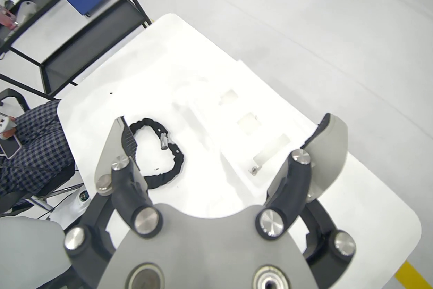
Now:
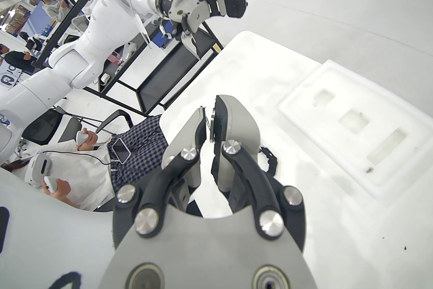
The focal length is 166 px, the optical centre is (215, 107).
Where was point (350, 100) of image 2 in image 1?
[251, 102]
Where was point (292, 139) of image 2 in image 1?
[197, 136]
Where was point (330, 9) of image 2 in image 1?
[264, 12]
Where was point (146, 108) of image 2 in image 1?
[51, 89]
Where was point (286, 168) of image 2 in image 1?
[190, 166]
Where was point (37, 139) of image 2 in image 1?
out of view
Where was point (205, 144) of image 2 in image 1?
[107, 138]
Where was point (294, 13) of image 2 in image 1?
[233, 8]
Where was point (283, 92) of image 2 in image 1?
[196, 88]
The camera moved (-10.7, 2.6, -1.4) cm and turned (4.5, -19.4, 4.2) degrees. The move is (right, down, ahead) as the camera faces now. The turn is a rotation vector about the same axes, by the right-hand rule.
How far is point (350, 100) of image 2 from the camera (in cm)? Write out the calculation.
Same point in image 1: (251, 102)
Lens distortion: too large to triangulate
Depth ≈ 40.4 cm
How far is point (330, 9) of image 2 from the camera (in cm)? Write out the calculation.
Same point in image 1: (264, 12)
Lens distortion: too large to triangulate
Depth ≈ 127.5 cm
